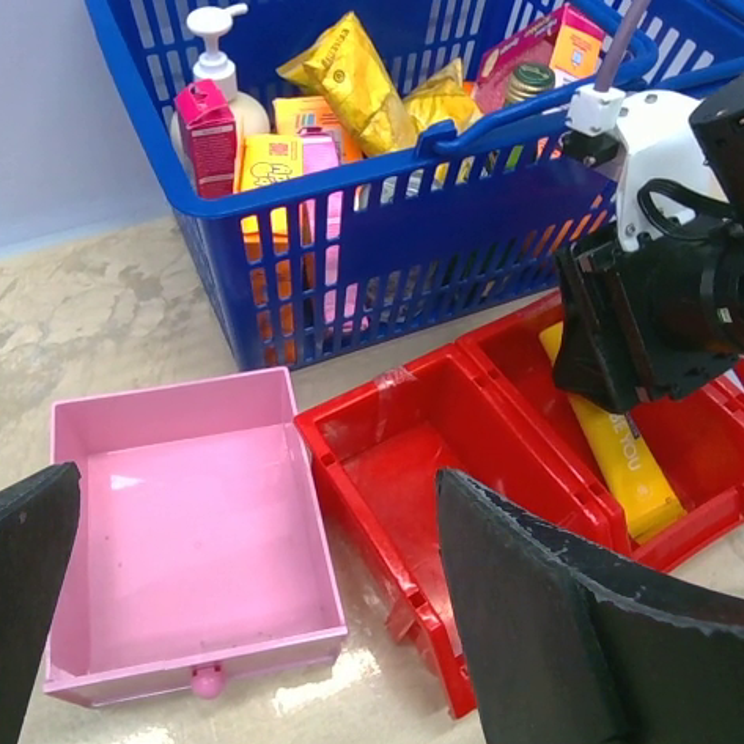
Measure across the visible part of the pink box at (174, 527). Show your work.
Real size ≈ 17.8 cm
Edges: (152, 389), (201, 695)
Size in the image = √((201 - 152)² + (695 - 389)²) = 310 px
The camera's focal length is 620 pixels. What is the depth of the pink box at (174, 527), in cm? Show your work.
Distance from the camera = focal length × real size / size in the image = 620 × 17.8 / 310 = 35.6 cm
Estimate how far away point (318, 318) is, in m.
0.422
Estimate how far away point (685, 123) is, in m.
0.289
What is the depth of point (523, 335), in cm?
42.0
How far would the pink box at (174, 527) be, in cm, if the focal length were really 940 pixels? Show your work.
Distance from the camera = focal length × real size / size in the image = 940 × 17.8 / 310 = 54.0 cm
